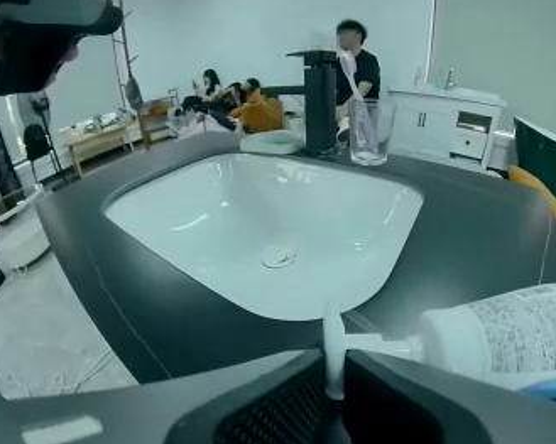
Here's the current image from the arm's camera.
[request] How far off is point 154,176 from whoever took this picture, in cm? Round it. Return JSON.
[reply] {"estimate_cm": 46}
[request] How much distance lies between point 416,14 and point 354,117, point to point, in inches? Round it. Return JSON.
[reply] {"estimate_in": 103}
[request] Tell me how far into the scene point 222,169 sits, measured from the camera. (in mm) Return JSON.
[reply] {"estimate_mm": 475}
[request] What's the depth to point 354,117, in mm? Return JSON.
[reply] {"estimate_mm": 377}
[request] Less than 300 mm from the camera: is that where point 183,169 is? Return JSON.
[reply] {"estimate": false}
